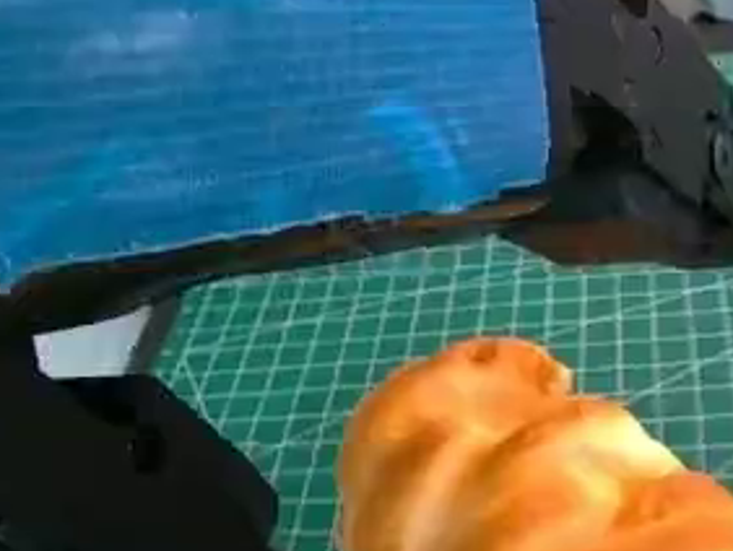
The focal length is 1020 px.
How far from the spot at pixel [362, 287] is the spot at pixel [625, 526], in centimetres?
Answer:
15.7 centimetres.
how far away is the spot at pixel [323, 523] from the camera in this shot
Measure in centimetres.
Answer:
24.1 centimetres.
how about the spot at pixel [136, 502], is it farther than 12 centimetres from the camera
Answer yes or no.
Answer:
No.
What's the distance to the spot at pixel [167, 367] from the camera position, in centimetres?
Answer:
30.4 centimetres.
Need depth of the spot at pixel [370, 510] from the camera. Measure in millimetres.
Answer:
192 millimetres.
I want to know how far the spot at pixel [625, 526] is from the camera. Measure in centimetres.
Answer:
16.6 centimetres.
